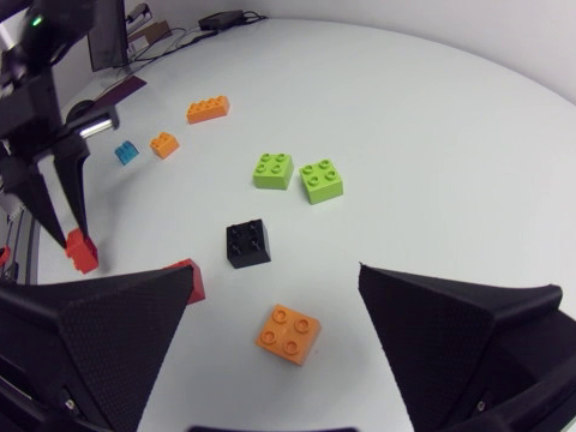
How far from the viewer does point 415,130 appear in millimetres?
283

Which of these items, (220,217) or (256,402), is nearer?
(256,402)

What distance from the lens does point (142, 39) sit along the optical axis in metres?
1.66

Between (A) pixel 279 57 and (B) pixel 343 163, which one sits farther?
(A) pixel 279 57

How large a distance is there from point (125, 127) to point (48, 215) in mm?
368

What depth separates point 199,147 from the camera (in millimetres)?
349

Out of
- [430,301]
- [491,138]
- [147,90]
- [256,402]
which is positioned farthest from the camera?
[147,90]

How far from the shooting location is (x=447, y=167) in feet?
0.79

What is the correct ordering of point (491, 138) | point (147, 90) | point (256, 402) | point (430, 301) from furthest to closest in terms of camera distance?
point (147, 90)
point (491, 138)
point (256, 402)
point (430, 301)

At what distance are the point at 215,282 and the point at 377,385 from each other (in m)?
0.15

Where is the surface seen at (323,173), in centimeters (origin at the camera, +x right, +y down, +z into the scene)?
(3.2, -3.8, 24.2)

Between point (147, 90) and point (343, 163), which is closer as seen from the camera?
point (343, 163)

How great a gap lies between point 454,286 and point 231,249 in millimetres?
170

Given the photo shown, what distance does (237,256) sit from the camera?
0.21 m

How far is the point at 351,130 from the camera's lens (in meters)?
0.30

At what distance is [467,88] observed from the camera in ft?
1.06

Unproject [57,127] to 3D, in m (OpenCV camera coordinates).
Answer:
(-0.197, -0.072, 0.162)

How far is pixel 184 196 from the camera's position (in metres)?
0.29

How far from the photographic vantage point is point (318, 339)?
0.574ft

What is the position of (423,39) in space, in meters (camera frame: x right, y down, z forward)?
(0.330, -0.419, 0.497)

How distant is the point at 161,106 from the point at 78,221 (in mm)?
382

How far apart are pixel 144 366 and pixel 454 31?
2.308ft

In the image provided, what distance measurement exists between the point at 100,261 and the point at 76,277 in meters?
0.04
